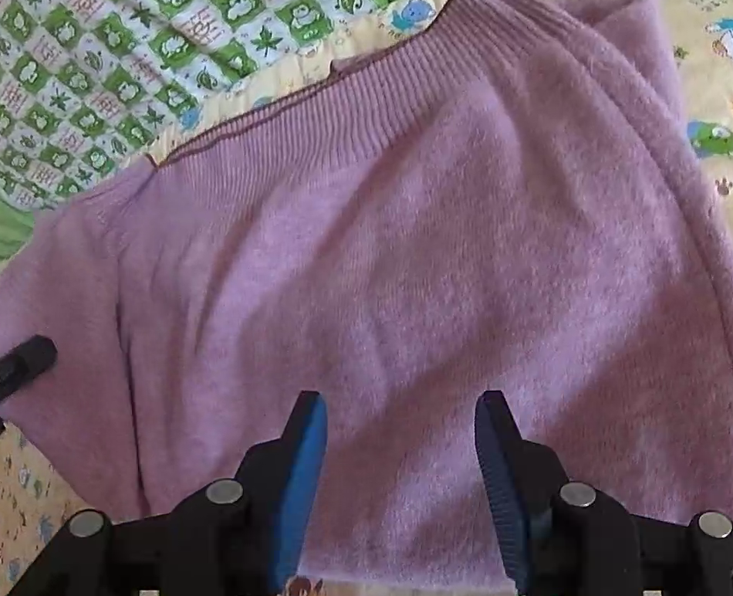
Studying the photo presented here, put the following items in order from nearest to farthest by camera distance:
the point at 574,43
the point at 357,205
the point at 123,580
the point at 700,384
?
the point at 123,580 < the point at 700,384 < the point at 574,43 < the point at 357,205

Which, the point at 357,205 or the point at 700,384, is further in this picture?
the point at 357,205

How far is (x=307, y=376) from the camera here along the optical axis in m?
0.21

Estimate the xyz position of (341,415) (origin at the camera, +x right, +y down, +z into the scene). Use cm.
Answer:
(-1.1, 4.8, 19.2)

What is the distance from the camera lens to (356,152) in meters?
0.25

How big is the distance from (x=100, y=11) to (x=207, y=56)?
0.12m

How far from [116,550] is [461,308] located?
0.14m

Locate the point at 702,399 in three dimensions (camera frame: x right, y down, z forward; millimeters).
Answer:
(96, 30, 110)

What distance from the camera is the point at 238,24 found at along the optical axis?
349mm

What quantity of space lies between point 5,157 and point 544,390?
0.62m

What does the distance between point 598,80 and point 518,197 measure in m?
0.07

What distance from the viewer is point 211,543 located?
6.7 centimetres

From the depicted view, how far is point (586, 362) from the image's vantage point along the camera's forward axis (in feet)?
0.46

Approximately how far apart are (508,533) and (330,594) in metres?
0.13

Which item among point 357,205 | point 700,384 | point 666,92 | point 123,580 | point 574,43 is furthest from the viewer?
point 357,205

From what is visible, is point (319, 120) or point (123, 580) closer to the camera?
point (123, 580)

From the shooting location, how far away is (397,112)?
0.803 ft

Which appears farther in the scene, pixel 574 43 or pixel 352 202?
pixel 352 202

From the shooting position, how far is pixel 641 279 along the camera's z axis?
0.444 ft

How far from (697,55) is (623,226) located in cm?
11.6

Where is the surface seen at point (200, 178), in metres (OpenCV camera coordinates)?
(-0.120, -0.084, 0.319)

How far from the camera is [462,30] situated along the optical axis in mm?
232

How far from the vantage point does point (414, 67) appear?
246mm
